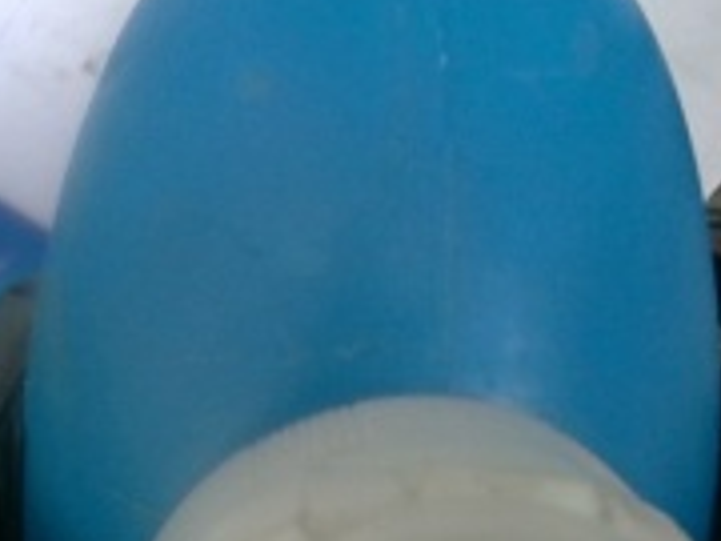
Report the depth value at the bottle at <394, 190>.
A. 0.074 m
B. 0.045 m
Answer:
A
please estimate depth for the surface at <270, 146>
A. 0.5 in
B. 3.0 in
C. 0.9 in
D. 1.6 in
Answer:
B
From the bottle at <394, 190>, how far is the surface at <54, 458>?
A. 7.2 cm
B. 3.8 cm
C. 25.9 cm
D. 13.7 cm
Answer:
B
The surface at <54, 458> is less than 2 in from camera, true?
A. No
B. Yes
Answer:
A
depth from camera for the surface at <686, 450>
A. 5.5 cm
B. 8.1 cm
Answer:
B
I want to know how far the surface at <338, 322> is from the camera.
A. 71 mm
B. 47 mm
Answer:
A
